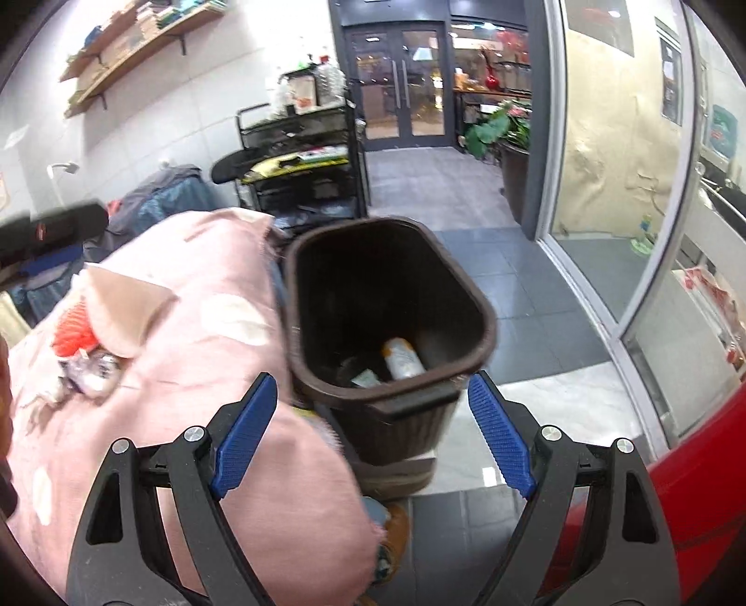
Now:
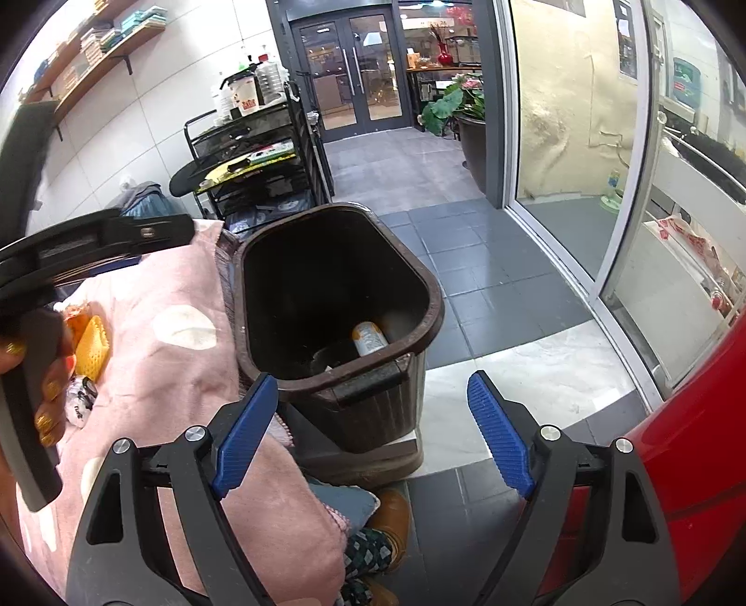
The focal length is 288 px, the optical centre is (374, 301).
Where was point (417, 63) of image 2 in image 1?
[464, 83]
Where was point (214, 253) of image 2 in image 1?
[261, 247]
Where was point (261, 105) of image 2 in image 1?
[318, 106]
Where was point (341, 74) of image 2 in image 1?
[386, 85]
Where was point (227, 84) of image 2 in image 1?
[286, 80]
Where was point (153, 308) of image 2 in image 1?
[200, 294]
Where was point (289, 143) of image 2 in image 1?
[342, 148]
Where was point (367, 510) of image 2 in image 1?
[382, 519]
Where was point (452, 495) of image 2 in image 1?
[453, 517]
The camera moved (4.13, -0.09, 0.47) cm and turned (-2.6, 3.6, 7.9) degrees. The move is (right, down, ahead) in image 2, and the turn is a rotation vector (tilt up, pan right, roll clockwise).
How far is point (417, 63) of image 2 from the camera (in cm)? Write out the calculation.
Match in image 1: (464, 83)
Lens distortion: too large to triangulate
Depth by eye ~ 294.3 cm
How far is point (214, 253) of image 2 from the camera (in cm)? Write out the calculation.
Match in image 1: (261, 247)
Lens distortion: too large to triangulate
Depth by eye ~ 40.8 cm
